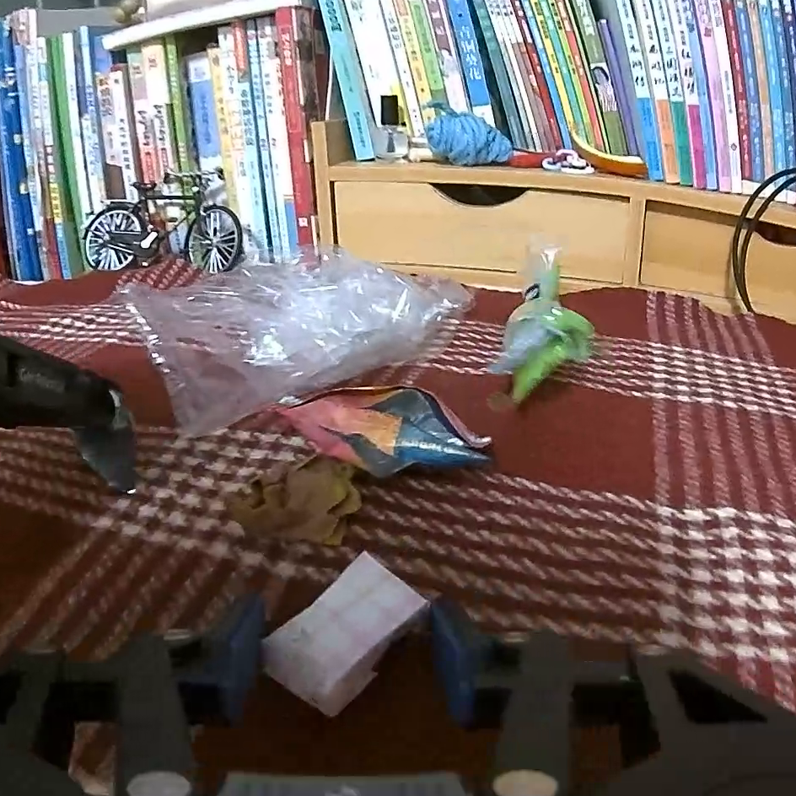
Imagine walking toward the camera from a point far beyond both objects along its line of sight. Which would you reach second, the toy bicycle at 163,228 or the crumpled brown scrap at 302,502? the crumpled brown scrap
If you set aside whichever of the crumpled brown scrap at 302,502 and the toy bicycle at 163,228 is farther from the camera, is the toy bicycle at 163,228 what remains? no
If detections are sorted by top-left-origin y in ascending order, which comes first, the toy bicycle at 163,228 or the colourful wrapper at 395,430? the toy bicycle
